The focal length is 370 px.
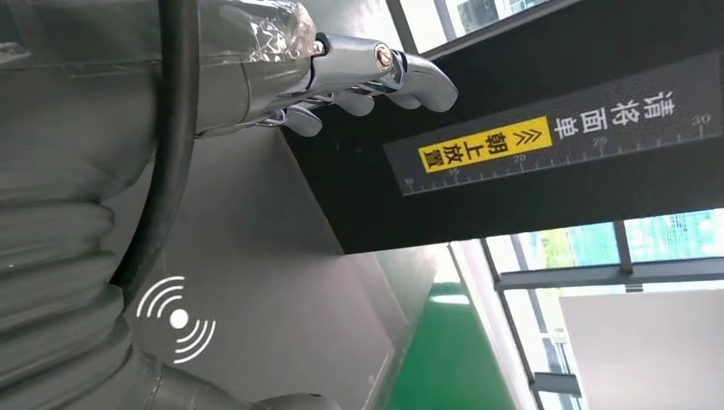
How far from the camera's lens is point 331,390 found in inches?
11.92
